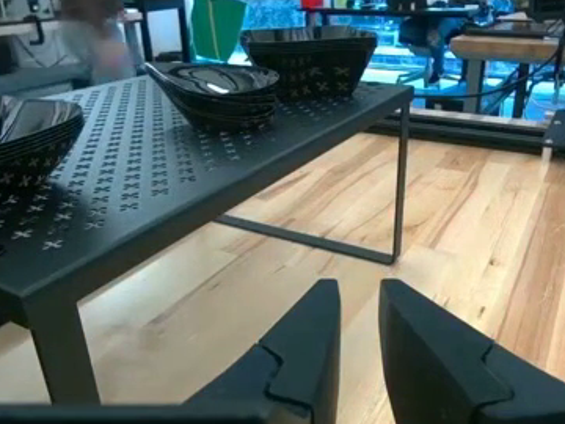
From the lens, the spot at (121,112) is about 330 mm away.
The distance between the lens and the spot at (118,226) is 176 mm.
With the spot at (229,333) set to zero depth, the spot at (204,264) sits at 92 mm.
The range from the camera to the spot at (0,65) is 3295 mm.
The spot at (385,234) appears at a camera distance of 487 mm.
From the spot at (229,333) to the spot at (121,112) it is 166 mm.
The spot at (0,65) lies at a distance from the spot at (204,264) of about 3445 mm.
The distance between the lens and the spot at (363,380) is 311 mm.
